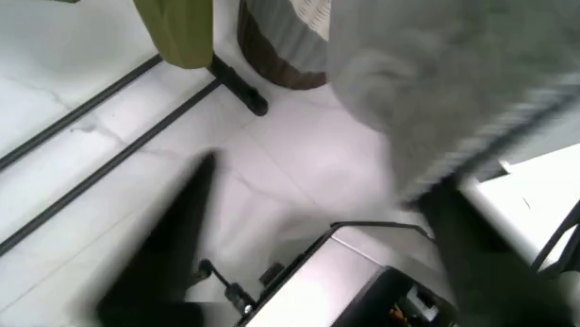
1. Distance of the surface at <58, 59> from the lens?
About 27.9 in
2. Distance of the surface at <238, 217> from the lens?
About 27.9 in
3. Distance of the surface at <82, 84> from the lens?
About 27.6 in
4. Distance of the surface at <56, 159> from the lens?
About 25.4 in
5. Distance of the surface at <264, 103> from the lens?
About 30.2 in
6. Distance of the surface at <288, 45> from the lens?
About 23.8 in
